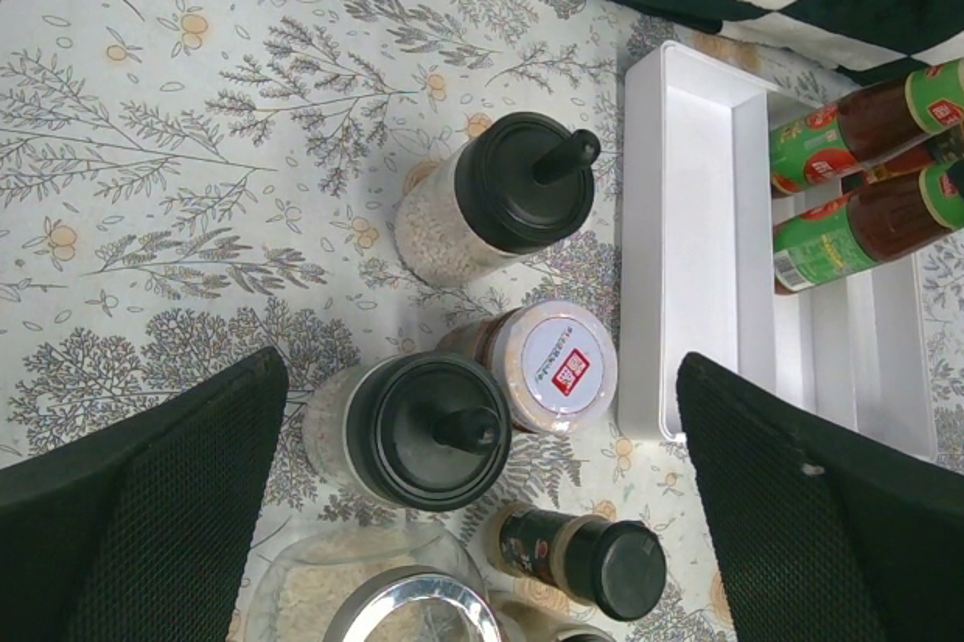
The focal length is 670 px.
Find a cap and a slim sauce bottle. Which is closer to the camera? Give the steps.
Cap: pixel (524, 179), depth ≈ 29.3 cm
Slim sauce bottle: pixel (894, 112), depth ≈ 42.0 cm
Comparison: 29.3 < 42.0
Answer: cap
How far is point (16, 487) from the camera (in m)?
0.073
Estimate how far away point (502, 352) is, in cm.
29.2
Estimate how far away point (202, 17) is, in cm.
35.5
